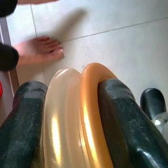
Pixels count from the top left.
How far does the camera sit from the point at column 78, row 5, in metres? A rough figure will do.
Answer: Depth: 0.64 metres.
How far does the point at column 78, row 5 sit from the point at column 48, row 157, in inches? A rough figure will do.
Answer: It comes to 25 inches.
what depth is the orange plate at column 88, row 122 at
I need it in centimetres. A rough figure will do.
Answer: The depth is 7 centimetres.
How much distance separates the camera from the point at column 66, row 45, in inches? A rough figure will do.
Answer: Looks like 26 inches.
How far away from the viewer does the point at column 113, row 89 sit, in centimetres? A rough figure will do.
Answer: Roughly 8 centimetres from the viewpoint.
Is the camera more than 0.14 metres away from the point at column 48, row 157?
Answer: No.
